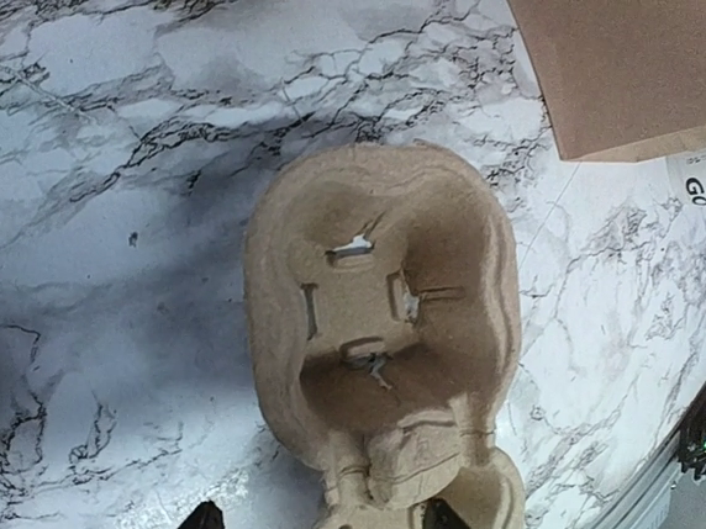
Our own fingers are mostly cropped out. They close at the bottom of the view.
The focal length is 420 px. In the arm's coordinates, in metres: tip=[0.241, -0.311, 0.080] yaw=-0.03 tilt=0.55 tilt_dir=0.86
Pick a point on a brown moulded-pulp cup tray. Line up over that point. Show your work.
Brown moulded-pulp cup tray: at (385, 321)
Where the gripper would land: (258, 437)
Offset right in the picture ~ 0.055 m
Offset up in the picture ~ 0.045 m
Picture right, in the arm's axes = (cos(yaw), sin(yaw)) = (cos(-0.03), sin(-0.03)) = (1.000, -0.030)
Picture up, in the arm's axes = (-sin(yaw), cos(yaw)) = (0.030, 1.000)
Move = offset right * picture right + offset up * picture up = 0.055 * (1.000, -0.030) + 0.045 * (0.030, 1.000) = (0.056, 0.043) m
New position = tip + move = (0.241, -0.311) + (0.056, 0.043) = (0.297, -0.268) m
Length of the move = sqrt(0.056**2 + 0.043**2) = 0.071 m
Already lined up (within 0.02 m)? 0.071 >= 0.02, so no
